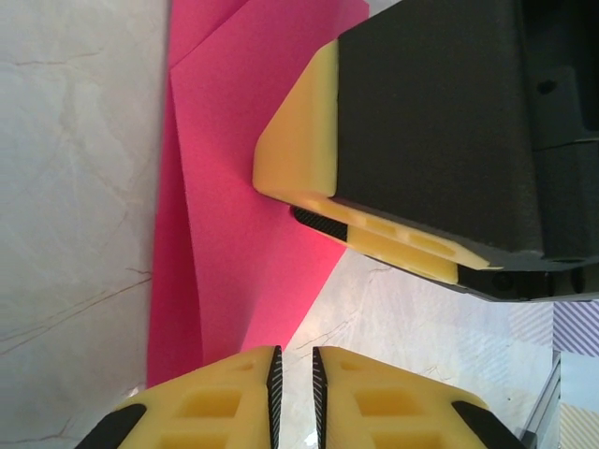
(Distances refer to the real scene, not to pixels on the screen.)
Straight-line distance, pixel [380, 212] to pixel [202, 282]: 5.8 cm.
Straight-line distance, pixel [24, 193] to pixel [109, 236]: 1.9 cm.
Straight-line distance, pixel [103, 330] to pixel [312, 385]: 8.5 cm.
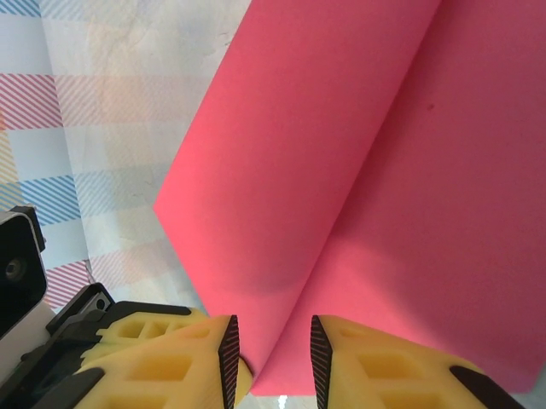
Straight-line distance, pixel [383, 208] to pixel [507, 52]: 4.3 cm.
Straight-line distance, pixel [286, 90] to pixel [272, 283]: 6.3 cm.
Straight-line distance, pixel [504, 18] to pixel [508, 58]: 0.8 cm.
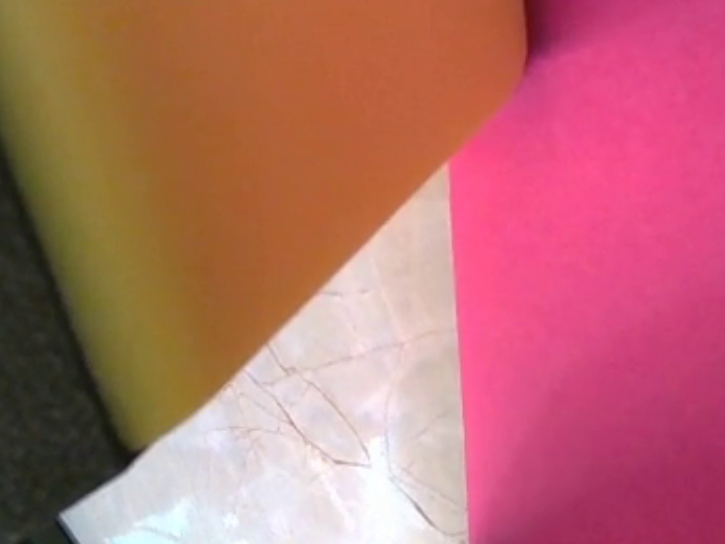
Straight-line distance, pixel [555, 47] to pixel [532, 408]: 3.2 cm.
Straight-line distance, pixel [644, 471] to pixel [528, 225]: 2.3 cm.
Straight-line distance, pixel [270, 469] to pixel [564, 242]: 7.9 cm.
